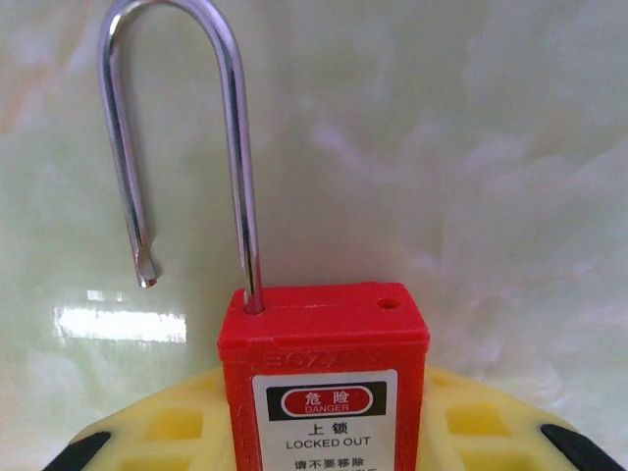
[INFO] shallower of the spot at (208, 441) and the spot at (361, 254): the spot at (208, 441)
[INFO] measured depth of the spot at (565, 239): 3.5 inches
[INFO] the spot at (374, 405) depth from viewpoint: 2.8 inches
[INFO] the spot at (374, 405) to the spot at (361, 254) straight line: 1.2 inches
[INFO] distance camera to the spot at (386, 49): 2.9 inches
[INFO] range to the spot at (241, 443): 2.4 inches
